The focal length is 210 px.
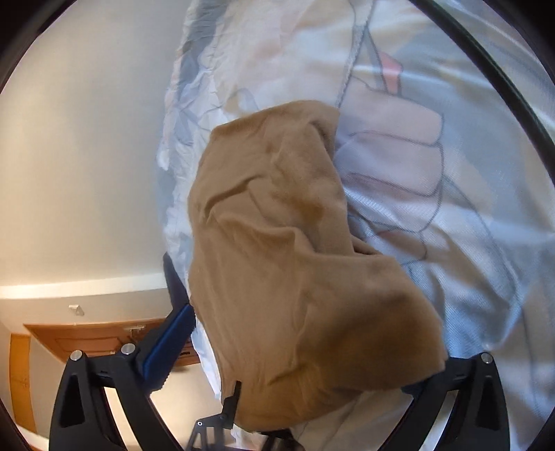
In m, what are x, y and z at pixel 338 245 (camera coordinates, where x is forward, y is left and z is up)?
(0.096, -0.027, -0.002)

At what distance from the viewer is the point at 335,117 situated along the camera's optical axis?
9.6 cm

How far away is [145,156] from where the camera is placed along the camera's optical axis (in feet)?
2.426

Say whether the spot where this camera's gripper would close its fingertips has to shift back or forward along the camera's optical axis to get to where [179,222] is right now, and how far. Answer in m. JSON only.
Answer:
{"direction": "forward", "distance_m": 0.344}

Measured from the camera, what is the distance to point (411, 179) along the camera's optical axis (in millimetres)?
74

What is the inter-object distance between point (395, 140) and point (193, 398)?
2.346 m

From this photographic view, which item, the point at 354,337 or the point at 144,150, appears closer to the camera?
the point at 354,337

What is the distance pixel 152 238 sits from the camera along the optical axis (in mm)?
1005

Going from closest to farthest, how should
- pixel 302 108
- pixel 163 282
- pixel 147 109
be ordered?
pixel 302 108 < pixel 147 109 < pixel 163 282

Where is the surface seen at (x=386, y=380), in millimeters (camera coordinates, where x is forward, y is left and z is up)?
(68, -46, -59)

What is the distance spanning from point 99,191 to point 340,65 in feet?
3.499

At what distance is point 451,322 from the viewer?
0.060 m

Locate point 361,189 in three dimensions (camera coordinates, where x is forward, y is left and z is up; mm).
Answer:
(98, -41, 25)

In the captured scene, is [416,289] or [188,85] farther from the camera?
[188,85]

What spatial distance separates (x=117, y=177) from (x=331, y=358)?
103.5 cm

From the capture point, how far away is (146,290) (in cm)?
107.1

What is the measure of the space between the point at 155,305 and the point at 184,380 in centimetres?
109.5

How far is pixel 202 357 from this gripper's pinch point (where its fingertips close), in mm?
599

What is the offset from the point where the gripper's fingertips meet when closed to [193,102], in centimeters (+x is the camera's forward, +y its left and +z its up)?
(19.5, 16.5, 30.3)

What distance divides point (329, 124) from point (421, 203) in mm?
61

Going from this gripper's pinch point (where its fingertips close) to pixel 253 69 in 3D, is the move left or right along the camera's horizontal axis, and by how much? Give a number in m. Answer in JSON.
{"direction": "left", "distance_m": 0.027}

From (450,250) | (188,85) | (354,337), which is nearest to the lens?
(450,250)

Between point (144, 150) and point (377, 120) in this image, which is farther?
point (144, 150)

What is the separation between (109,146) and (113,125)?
0.303 feet

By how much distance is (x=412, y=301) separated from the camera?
6.9cm

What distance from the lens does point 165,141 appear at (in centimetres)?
41.9

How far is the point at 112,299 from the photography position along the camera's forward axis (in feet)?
3.218
